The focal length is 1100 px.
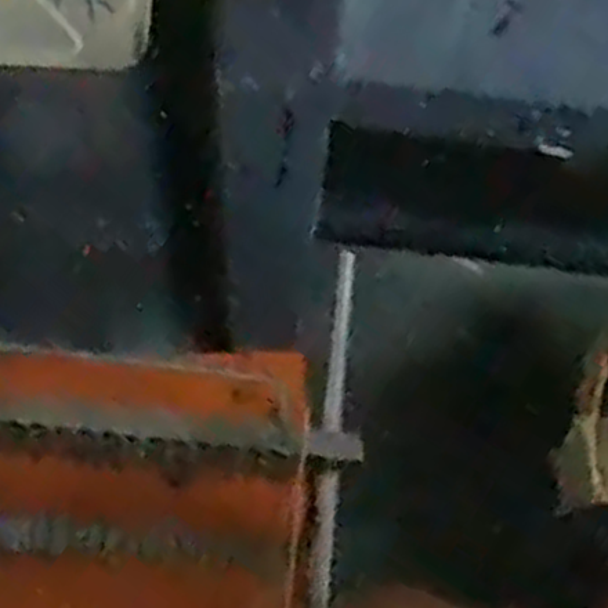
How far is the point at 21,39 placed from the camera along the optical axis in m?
0.788

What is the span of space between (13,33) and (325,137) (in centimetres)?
24.3

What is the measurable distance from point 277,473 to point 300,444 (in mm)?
32

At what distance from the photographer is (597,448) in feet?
2.794

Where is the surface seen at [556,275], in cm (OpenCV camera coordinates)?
(21.8, -2.5, 98.1)

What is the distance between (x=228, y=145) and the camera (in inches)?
34.38

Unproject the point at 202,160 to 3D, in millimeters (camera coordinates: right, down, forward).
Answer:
(-84, -117, 899)

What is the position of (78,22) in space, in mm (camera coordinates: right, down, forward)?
(-167, -207, 803)

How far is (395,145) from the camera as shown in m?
0.855

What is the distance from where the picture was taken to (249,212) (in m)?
0.944

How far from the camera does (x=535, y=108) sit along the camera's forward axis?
2.457 ft

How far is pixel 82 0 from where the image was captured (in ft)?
2.652

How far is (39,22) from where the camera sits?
2.598 feet

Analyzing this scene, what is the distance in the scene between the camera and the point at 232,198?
931 mm
